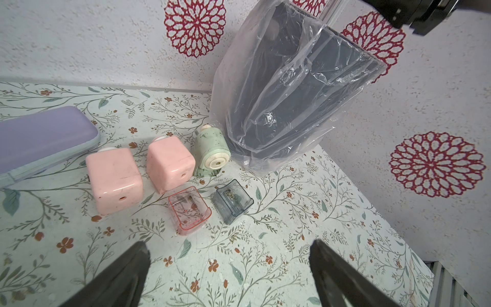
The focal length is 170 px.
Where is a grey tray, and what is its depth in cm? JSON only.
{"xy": [233, 200], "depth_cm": 32.6}
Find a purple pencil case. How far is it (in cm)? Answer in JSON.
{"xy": [40, 138], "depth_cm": 23.9}
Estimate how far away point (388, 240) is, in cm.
45.0
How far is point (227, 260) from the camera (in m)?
0.273
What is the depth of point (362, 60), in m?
0.228
